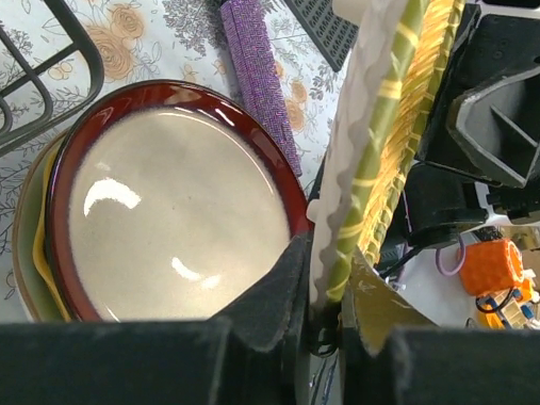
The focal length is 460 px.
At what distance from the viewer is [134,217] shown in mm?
283

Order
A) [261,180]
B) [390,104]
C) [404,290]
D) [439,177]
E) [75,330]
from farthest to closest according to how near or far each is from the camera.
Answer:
[404,290] > [439,177] > [261,180] > [390,104] > [75,330]

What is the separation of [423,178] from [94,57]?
335 millimetres

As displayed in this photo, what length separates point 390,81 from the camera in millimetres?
77

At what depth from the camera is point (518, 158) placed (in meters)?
0.227

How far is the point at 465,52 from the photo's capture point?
0.835 feet

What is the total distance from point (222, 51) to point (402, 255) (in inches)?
12.24

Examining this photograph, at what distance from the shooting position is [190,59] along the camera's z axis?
428 millimetres

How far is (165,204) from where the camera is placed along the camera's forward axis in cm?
30.1

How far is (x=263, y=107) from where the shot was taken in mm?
441

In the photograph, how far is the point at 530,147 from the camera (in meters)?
0.225

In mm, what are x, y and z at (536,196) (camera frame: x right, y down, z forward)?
(217, -4, 348)

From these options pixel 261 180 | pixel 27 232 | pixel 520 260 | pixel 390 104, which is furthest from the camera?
pixel 520 260

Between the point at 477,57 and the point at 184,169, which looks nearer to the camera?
the point at 477,57

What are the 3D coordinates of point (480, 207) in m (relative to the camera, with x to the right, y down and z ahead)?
(0.217, 0.005, 0.447)

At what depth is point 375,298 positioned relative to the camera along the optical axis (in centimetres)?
8.8

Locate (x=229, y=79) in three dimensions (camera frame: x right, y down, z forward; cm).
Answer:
(-3.9, -12.2, 46.0)

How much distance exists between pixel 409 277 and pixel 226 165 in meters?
0.372

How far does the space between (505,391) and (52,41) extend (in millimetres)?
369

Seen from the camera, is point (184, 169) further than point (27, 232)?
Yes

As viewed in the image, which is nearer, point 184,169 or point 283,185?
point 184,169

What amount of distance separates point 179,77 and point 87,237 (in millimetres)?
199

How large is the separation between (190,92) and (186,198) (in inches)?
2.92
